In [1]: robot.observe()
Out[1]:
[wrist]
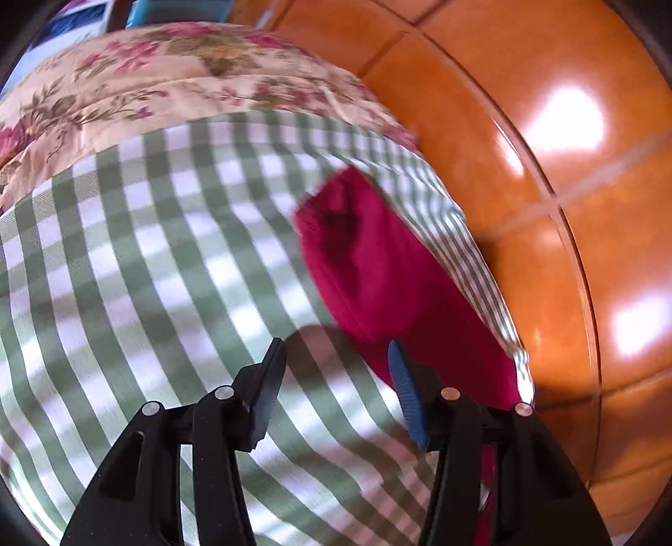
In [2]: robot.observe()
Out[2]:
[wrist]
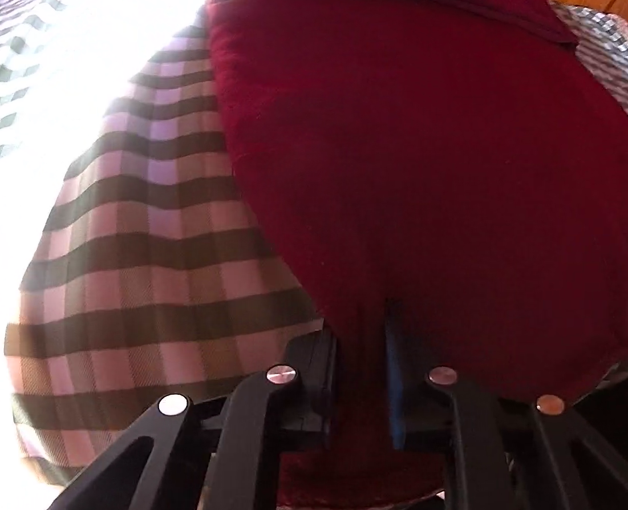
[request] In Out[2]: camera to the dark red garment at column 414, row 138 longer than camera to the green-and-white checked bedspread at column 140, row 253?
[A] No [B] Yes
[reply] [B]
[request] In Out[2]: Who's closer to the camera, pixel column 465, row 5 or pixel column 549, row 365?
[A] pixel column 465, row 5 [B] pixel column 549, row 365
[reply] [B]
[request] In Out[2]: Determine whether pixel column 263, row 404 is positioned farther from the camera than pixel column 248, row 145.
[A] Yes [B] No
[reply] [B]
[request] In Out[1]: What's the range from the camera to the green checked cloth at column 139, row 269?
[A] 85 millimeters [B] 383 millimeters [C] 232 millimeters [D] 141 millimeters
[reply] [A]
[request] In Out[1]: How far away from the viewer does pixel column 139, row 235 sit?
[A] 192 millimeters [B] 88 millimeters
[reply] [B]
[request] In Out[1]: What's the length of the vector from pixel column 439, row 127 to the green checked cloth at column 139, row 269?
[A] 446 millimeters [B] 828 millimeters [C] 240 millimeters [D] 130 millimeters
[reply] [A]
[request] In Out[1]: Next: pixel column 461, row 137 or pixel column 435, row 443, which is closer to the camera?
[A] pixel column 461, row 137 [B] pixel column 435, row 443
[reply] [B]
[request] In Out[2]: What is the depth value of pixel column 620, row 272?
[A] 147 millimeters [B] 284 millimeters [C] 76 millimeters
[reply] [A]
